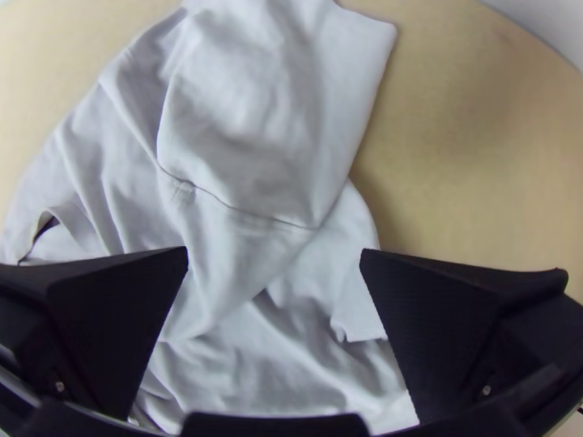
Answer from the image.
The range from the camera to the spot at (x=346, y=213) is 7 inches.
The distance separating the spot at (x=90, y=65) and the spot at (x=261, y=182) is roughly 7 inches.
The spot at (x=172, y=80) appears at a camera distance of 7 inches.
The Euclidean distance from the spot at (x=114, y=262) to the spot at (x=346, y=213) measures 6 inches.
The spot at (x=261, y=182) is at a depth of 7 inches.
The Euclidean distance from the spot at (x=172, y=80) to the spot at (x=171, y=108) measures 1 inch.
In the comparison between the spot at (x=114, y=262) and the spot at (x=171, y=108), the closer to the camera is the spot at (x=114, y=262).
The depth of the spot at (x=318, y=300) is 8 inches.
